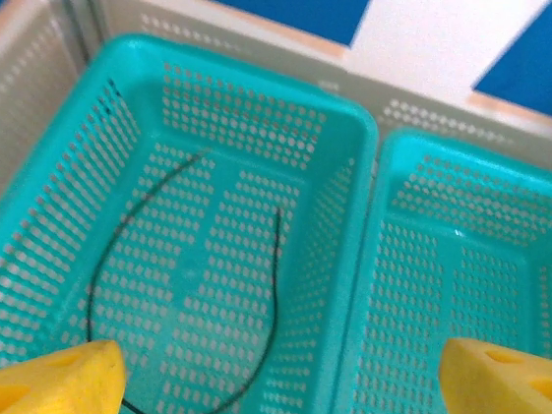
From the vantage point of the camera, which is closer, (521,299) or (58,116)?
(58,116)

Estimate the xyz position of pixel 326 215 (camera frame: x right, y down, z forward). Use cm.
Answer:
(4.7, 0.9, 36.7)

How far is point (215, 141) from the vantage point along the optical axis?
1.408ft

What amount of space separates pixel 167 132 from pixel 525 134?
0.38 m

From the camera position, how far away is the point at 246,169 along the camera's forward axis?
434 millimetres

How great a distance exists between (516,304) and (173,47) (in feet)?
1.46

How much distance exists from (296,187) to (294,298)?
0.433 ft

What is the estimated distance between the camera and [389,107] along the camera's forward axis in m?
0.42

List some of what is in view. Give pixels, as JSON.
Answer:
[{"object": "black cable", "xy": [274, 276]}]

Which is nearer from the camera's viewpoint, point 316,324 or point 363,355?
point 316,324

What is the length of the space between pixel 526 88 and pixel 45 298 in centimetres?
46.8

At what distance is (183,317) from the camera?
1.178 feet

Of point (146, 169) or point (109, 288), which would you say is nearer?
point (109, 288)

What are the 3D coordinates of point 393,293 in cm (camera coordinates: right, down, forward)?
(12.2, 9.0, 40.1)

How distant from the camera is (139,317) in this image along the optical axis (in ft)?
1.16

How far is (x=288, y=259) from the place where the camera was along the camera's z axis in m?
0.40

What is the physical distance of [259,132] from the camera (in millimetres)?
407

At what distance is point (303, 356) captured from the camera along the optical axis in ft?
0.95
